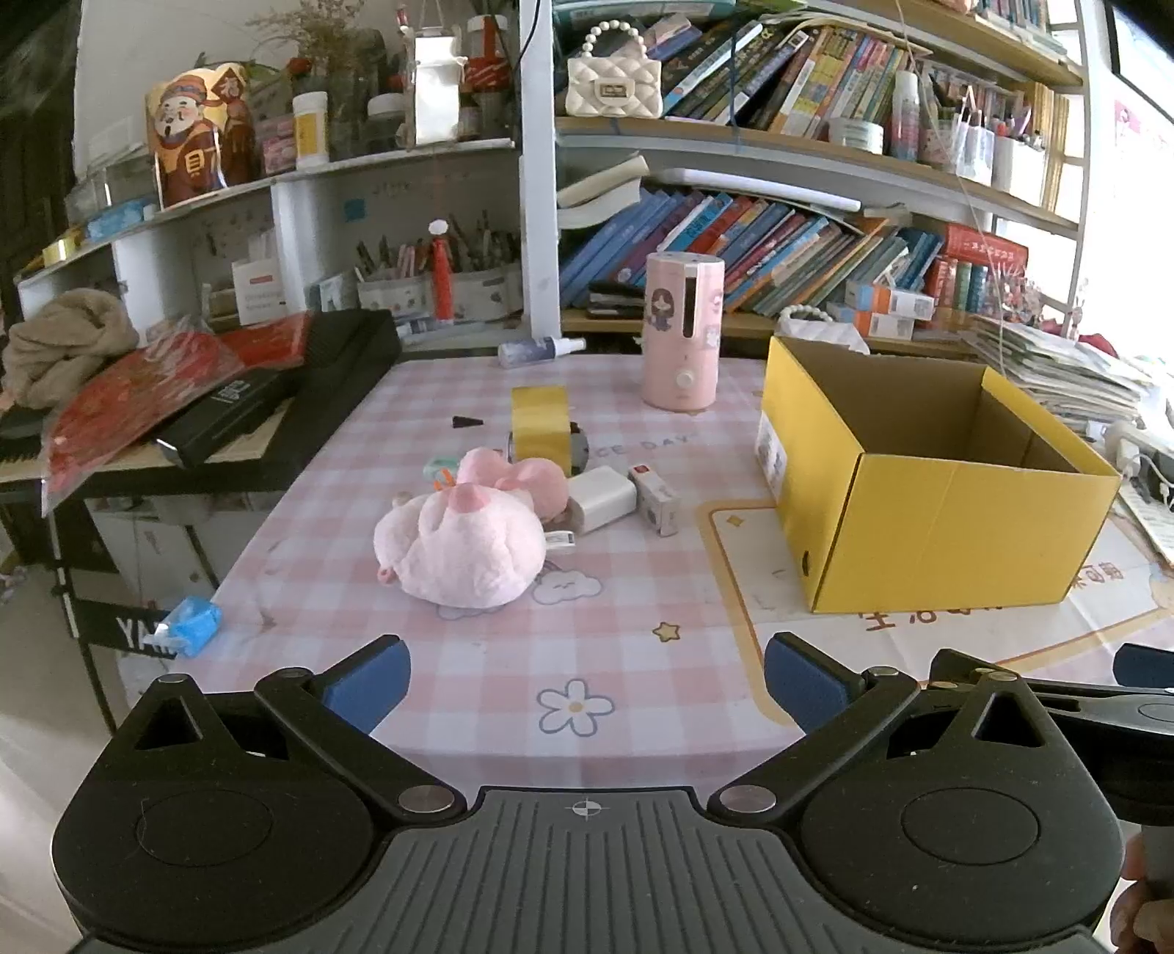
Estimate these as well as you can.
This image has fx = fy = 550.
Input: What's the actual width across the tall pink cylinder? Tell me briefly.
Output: Roughly 7.9 centimetres.
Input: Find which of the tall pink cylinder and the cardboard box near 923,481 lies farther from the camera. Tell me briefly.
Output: The tall pink cylinder is further.
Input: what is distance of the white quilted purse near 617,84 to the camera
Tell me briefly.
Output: About 53.8 centimetres.
